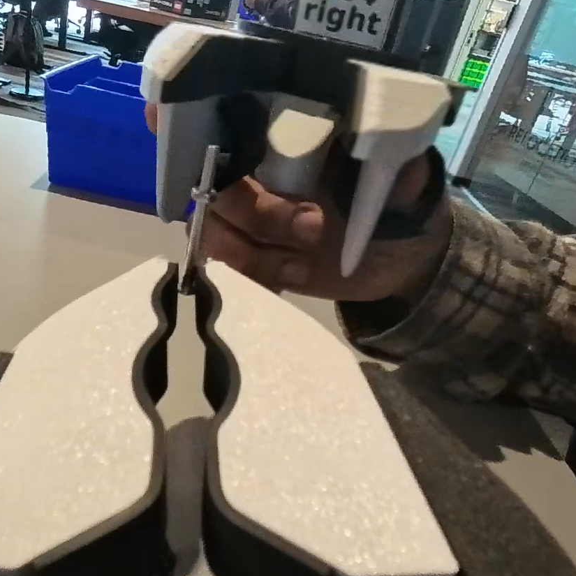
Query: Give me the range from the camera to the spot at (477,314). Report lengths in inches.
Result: Around 13.2 inches.
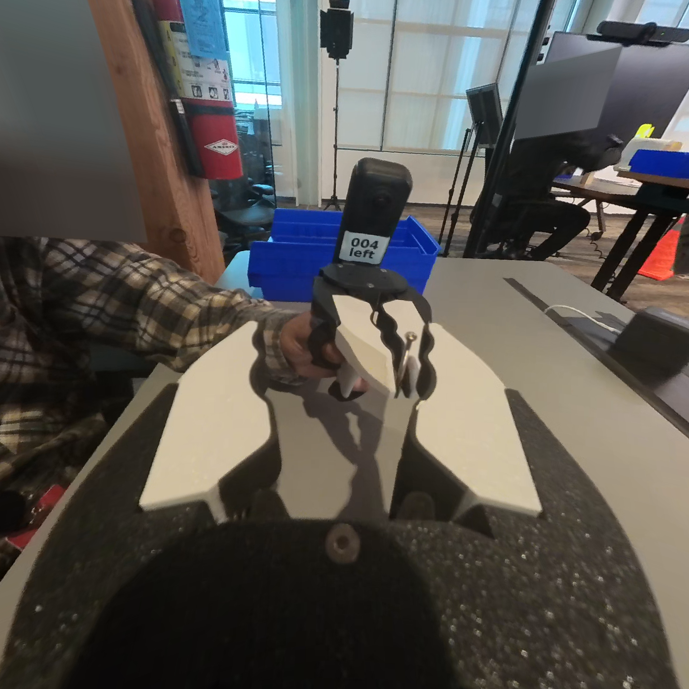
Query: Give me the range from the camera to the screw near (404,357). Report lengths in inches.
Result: Around 6.2 inches.
